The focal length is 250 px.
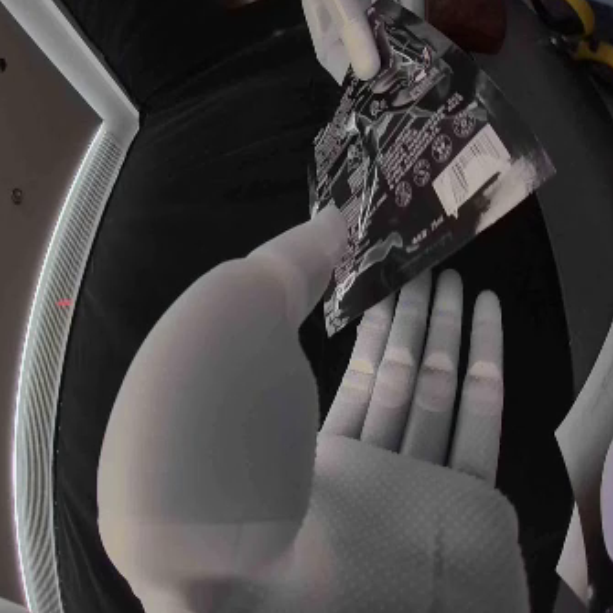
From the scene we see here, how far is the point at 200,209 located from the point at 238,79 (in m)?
0.598

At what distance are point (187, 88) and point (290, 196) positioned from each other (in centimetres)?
102.6

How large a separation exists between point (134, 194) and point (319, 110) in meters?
0.925

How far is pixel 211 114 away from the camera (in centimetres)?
94.7

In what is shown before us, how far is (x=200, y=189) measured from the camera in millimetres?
831

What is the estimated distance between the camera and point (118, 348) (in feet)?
2.566

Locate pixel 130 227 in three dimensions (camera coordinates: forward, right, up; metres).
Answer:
(0.940, -0.791, 0.291)

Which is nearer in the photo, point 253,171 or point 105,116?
point 253,171

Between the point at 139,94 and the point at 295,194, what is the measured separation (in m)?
1.375

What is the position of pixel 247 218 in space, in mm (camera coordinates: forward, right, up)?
(719, -175, 212)

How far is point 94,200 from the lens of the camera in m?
1.019

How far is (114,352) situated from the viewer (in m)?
0.785

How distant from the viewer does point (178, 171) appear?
91.5 centimetres

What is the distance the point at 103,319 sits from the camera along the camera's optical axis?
33.76 inches

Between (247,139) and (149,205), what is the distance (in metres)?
0.505

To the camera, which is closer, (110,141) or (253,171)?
(253,171)

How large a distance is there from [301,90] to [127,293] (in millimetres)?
913

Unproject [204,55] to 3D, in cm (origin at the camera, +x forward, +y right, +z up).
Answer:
(100.6, -53.7, 107.1)

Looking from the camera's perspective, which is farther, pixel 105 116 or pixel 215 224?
pixel 105 116

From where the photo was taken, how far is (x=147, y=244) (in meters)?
0.865

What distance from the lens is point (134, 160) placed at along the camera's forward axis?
1111 mm
